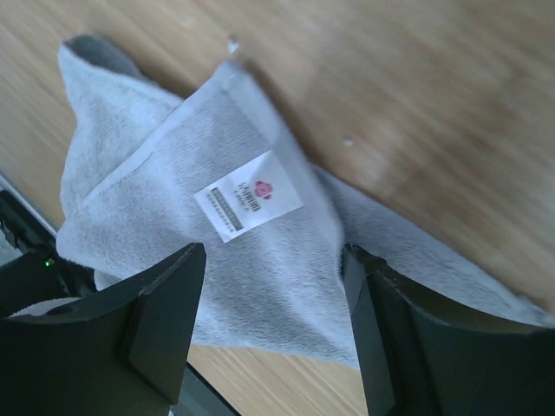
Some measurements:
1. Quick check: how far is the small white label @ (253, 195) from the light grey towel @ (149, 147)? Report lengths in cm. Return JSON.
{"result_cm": 6.5}
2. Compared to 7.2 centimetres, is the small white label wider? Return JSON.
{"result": false}
